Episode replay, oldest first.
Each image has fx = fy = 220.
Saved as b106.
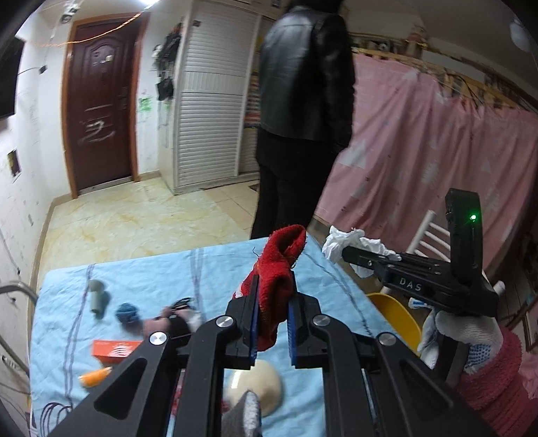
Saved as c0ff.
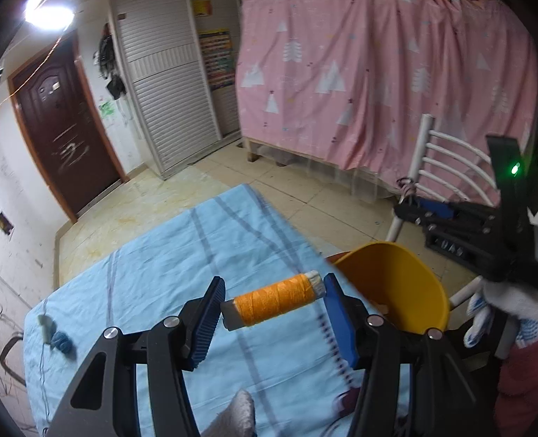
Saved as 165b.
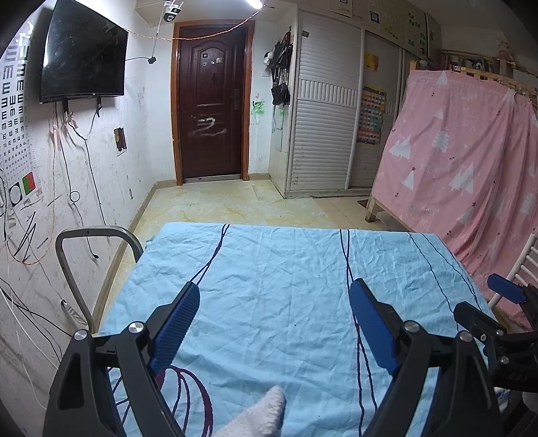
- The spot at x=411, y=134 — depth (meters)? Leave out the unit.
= 1.37
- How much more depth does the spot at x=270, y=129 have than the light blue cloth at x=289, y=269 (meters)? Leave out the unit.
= 2.19
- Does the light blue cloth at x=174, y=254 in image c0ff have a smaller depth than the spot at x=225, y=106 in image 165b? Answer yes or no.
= Yes.
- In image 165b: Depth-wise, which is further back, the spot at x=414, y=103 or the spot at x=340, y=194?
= spot at x=340, y=194
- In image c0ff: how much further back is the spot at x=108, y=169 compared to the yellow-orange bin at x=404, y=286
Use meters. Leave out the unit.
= 1.61
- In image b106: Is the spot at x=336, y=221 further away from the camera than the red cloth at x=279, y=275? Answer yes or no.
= Yes.
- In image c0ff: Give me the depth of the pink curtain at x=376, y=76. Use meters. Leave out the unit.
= 0.90
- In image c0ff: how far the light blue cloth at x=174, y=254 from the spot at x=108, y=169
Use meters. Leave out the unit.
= 2.57
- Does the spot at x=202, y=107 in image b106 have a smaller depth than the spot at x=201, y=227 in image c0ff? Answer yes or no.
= No.
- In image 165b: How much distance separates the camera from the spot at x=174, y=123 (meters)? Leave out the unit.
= 2.18
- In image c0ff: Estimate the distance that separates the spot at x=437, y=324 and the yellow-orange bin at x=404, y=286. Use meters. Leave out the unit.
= 0.14
